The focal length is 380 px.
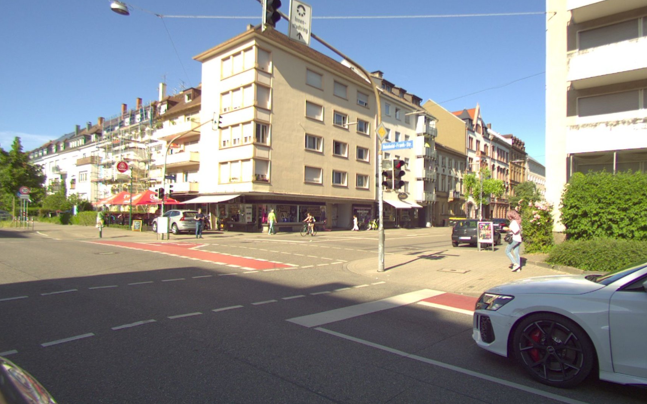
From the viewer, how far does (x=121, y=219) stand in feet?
117

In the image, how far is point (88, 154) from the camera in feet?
184

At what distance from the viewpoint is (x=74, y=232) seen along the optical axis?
29669mm

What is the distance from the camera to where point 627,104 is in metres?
14.5

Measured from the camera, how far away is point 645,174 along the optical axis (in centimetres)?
1144

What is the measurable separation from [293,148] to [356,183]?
9.03 metres

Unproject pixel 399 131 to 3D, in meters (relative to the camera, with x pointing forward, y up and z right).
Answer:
(44.48, 8.13, 8.99)

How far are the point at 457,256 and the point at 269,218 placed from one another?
1604 cm

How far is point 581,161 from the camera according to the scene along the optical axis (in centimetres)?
1542

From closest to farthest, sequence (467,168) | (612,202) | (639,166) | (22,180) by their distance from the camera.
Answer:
1. (612,202)
2. (639,166)
3. (22,180)
4. (467,168)

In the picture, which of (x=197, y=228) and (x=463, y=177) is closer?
(x=197, y=228)

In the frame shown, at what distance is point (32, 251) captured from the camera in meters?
14.4

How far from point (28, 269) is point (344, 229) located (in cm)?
2928

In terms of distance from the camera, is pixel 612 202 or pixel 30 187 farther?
pixel 30 187

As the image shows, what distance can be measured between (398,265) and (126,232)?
2354cm

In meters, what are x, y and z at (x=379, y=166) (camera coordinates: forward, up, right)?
(41.21, 3.72, 6.16)

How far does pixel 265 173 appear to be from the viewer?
96.4 ft

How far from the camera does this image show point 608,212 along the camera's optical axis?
11.2 meters

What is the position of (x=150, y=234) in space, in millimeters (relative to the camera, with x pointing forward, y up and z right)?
(27623, -2298, -12419)

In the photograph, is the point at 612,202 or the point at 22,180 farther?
the point at 22,180

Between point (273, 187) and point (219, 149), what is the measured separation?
5.78 m

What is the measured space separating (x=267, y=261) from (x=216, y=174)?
20.1m

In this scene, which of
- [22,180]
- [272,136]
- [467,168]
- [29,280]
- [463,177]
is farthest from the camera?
[467,168]
